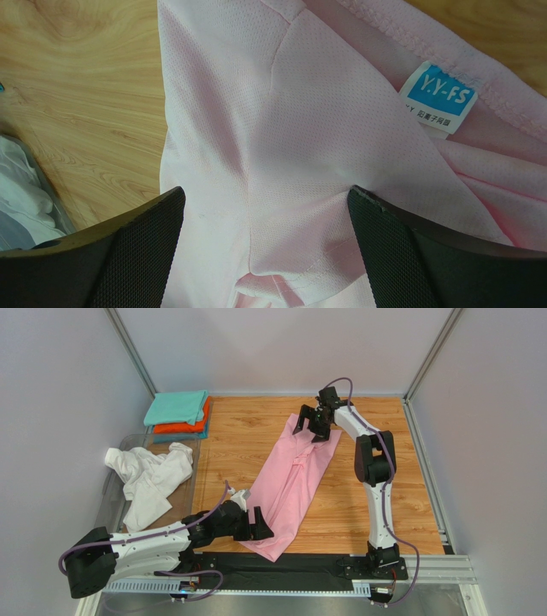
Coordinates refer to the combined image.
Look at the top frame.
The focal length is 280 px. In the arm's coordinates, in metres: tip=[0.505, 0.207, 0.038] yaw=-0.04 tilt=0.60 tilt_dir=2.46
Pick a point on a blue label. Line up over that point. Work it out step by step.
Blue label: at (439, 96)
Spot straight below the gripper: (271, 181)
Error right in the image ≈ 0.067 m
Error up in the image ≈ 0.055 m
Image right, in the arm's axes = (cos(yaw), sin(yaw)) = (cos(-0.04), sin(-0.04)) = (0.999, -0.040)
Image up, in the arm's axes = (-sin(yaw), cos(yaw)) = (0.040, 0.999)
Move = error right × image right + error up × image up = 0.067 × (0.999, -0.040) + 0.055 × (0.040, 0.999) = (0.069, 0.052) m
New position = tip + move = (0.505, 0.207) + (0.069, 0.052) = (0.574, 0.259) m
Length of the move = √(0.069² + 0.052²) = 0.086 m
Lined up before moving (within 0.02 m)? 0.086 ≥ 0.02, so no
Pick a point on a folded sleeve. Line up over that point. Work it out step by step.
Folded sleeve: at (307, 256)
Spot straight below the gripper: (271, 181)
Error right in the image ≈ 0.025 m
Error up in the image ≈ -0.043 m
Image right, in the arm's axes = (cos(yaw), sin(yaw)) = (cos(-0.04), sin(-0.04)) = (0.999, -0.040)
Image up, in the arm's axes = (-sin(yaw), cos(yaw)) = (0.040, 0.999)
Move = error right × image right + error up × image up = 0.025 × (0.999, -0.040) + (-0.043) × (0.040, 0.999) = (0.023, -0.044) m
New position = tip + move = (0.505, 0.207) + (0.023, -0.044) = (0.528, 0.163) m
Length of the move = √(0.023² + (-0.044)²) = 0.050 m
Lined up before moving (within 0.02 m)? 0.050 ≥ 0.02, so no
